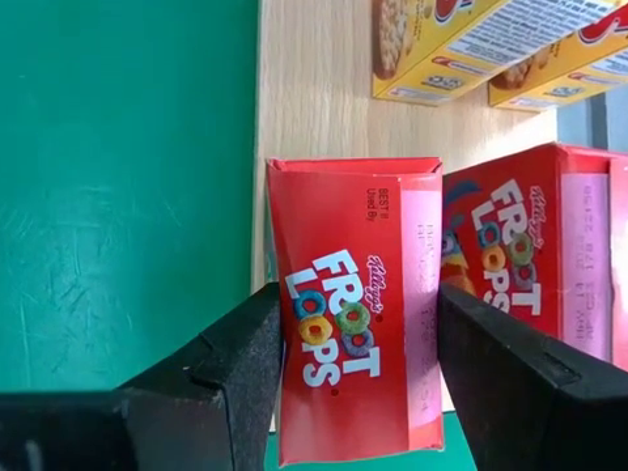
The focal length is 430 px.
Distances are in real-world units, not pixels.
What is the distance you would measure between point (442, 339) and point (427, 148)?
164 millimetres

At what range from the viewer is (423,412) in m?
0.09

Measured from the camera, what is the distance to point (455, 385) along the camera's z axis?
9.1 centimetres

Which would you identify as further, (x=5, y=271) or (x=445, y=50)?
(x=5, y=271)

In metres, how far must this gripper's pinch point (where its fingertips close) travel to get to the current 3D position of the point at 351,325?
0.02

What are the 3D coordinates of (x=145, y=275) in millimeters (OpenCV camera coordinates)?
(-91, 22, 234)

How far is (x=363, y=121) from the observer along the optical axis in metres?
0.23

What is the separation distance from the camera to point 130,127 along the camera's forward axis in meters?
0.23

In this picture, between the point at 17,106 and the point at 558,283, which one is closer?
the point at 558,283

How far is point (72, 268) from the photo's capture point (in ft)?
0.74

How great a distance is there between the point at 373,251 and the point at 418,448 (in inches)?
1.71

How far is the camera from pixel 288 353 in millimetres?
90

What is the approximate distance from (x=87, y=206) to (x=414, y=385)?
0.20 meters

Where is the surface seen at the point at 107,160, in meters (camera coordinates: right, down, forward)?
(-0.110, -0.040, 0.231)

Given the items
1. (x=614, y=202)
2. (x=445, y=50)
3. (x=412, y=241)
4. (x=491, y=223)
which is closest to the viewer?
(x=412, y=241)

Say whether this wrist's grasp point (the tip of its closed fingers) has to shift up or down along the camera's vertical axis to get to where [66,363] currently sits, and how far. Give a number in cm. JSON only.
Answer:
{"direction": "down", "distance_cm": 4.8}

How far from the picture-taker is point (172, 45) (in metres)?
0.24

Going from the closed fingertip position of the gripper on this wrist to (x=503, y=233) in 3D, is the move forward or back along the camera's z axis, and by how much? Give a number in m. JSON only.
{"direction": "forward", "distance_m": 0.021}

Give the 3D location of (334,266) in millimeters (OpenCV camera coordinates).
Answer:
(4, 6, 88)

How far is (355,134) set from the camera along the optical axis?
0.23m

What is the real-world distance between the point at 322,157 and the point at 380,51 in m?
0.07

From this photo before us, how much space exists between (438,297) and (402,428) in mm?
29

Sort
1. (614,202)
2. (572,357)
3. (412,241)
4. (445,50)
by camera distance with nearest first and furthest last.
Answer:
1. (572,357)
2. (412,241)
3. (614,202)
4. (445,50)

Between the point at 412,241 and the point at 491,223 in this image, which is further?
the point at 491,223

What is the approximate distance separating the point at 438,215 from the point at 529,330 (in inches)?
1.18

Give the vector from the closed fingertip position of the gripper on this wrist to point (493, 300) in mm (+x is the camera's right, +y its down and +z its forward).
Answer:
(43, 3, 23)

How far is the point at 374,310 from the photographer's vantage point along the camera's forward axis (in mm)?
88
